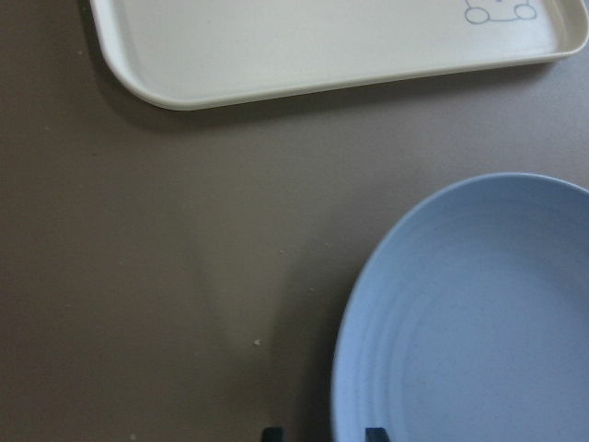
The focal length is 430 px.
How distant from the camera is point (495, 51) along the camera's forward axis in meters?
0.27

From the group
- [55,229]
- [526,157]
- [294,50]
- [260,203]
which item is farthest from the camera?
[526,157]

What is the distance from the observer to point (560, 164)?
26.6 cm

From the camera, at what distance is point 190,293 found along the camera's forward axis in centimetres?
19.3

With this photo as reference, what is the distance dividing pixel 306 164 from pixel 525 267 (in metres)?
0.13

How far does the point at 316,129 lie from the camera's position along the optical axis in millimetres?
229

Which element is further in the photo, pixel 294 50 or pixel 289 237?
pixel 294 50

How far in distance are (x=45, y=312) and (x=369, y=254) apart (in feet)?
0.49

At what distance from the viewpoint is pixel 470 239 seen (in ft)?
0.75

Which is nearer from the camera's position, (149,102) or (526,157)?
(149,102)

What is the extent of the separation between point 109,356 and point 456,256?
17.4 centimetres

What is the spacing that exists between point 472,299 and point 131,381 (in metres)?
0.17

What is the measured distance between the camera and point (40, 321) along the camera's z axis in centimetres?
17.6

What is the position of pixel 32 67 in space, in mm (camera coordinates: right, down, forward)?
(-122, -73, 198)

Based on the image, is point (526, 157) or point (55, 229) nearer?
point (55, 229)

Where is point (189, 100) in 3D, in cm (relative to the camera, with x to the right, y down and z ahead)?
(-5.1, -5.9, 20.5)

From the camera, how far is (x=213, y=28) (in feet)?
0.74

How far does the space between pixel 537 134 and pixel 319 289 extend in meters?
0.17

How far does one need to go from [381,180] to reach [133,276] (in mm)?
134

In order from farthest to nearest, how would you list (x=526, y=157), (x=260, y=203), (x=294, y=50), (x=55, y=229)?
(x=526, y=157)
(x=294, y=50)
(x=260, y=203)
(x=55, y=229)

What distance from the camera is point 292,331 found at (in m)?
0.20

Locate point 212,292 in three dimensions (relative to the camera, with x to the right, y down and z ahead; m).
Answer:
(-0.038, 0.031, 0.196)

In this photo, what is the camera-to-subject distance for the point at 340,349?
180 millimetres
